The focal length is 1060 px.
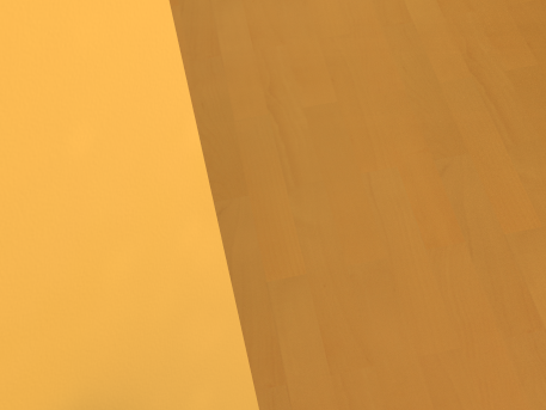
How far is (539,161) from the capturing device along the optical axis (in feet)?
5.89

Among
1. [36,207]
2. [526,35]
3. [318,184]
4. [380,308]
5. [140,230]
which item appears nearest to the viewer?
[36,207]

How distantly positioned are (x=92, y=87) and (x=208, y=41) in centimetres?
135

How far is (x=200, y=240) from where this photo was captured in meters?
1.01

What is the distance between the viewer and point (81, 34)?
0.78 m

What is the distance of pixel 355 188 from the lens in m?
1.80

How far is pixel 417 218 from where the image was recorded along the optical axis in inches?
68.3

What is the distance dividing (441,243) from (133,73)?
94cm

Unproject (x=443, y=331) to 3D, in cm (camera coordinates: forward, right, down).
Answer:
(157, 25, 19)

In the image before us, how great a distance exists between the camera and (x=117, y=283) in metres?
0.93

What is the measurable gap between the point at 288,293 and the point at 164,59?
836mm

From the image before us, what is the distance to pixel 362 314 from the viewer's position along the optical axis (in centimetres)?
161

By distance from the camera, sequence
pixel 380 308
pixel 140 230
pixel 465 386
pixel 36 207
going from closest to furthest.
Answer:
1. pixel 36 207
2. pixel 140 230
3. pixel 465 386
4. pixel 380 308

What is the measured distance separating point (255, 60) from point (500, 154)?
54 cm

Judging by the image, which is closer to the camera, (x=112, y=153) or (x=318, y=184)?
(x=112, y=153)

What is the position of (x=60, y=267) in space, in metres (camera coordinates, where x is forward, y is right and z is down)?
(0.86, -0.17, 0.05)

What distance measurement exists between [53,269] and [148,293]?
0.14 m

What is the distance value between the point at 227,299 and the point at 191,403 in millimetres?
117

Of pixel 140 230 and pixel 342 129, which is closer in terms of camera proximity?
pixel 140 230

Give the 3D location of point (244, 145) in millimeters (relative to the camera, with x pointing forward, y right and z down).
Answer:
(1909, -51, -107)

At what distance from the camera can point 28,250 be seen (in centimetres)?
82

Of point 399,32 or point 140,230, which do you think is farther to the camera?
point 399,32

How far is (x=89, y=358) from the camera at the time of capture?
94 cm
